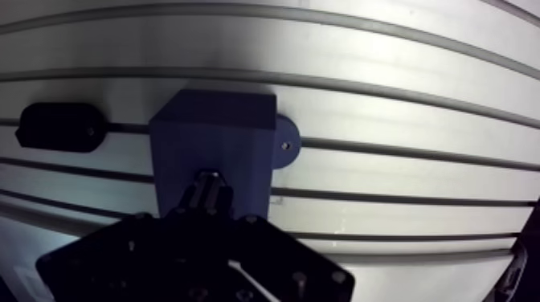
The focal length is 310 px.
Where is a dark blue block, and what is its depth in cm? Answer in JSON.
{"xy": [212, 127], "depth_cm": 17.0}
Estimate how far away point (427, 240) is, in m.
0.30
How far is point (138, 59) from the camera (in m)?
0.22
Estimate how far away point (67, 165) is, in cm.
27.3
